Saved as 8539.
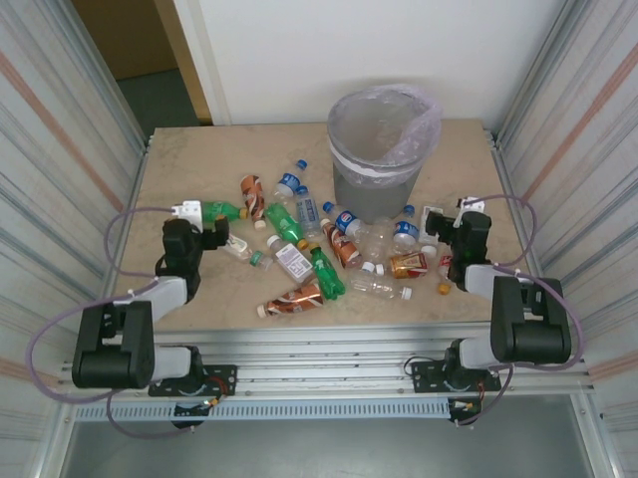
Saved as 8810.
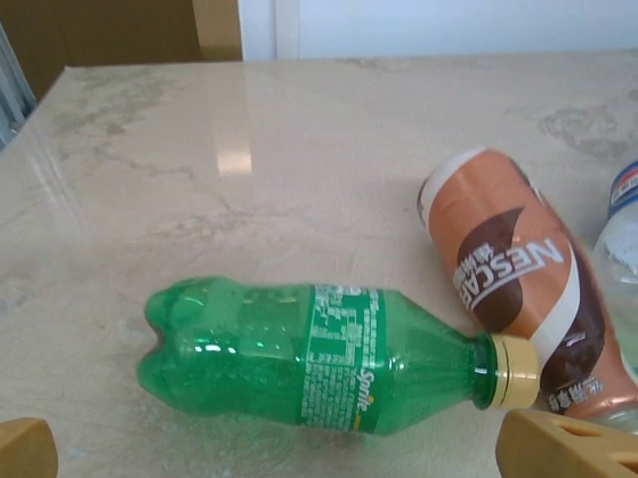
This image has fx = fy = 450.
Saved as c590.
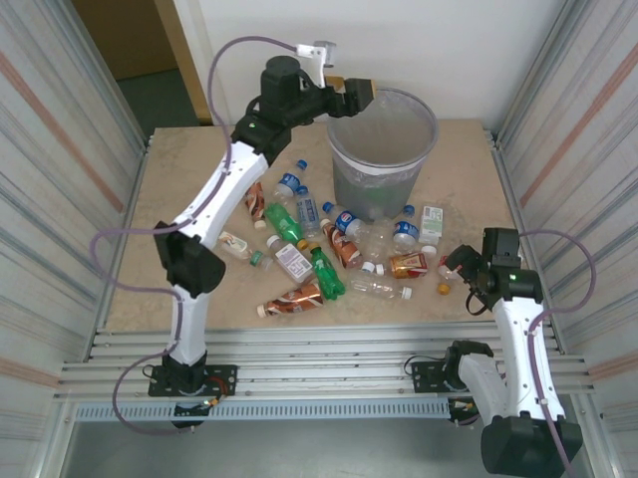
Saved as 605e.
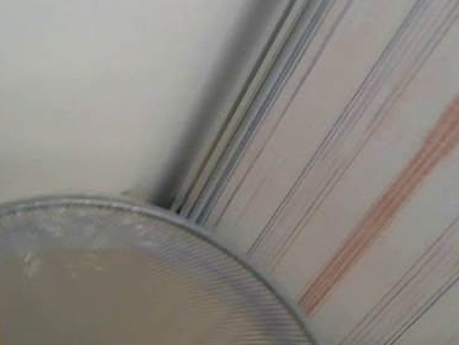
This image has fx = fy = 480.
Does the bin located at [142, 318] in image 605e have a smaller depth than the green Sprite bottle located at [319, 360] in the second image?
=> nope
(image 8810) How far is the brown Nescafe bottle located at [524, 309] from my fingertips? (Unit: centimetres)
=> 15.0cm
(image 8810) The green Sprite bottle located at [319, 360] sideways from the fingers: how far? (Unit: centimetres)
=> 1.7cm to the right
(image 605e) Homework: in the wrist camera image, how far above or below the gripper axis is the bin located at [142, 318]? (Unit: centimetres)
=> 20.5cm down
